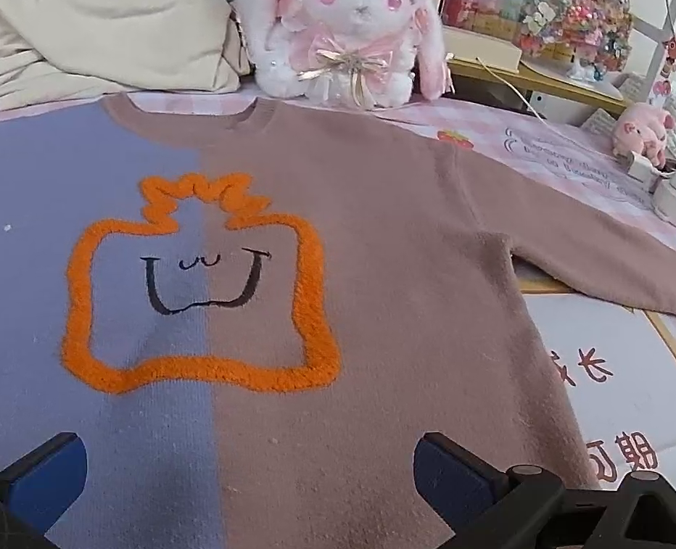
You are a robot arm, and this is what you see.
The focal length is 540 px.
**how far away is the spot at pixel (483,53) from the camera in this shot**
It's 24.3 inches away.

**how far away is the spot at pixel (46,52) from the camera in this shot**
It's 16.6 inches away.

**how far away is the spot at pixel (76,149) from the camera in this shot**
It's 13.6 inches away.

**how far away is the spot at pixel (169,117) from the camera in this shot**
It's 16.2 inches away.

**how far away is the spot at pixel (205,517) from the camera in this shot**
It's 7.0 inches away.

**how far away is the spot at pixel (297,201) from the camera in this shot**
It's 13.5 inches away.

